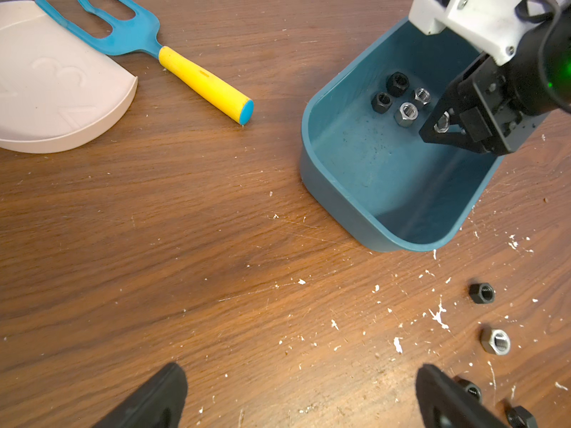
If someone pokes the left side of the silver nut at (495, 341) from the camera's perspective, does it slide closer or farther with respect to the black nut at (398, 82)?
Farther
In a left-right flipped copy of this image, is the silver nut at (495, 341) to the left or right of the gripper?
Left
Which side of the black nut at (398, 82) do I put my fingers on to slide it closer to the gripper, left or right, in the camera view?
Right
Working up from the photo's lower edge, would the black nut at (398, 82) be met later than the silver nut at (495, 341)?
Yes
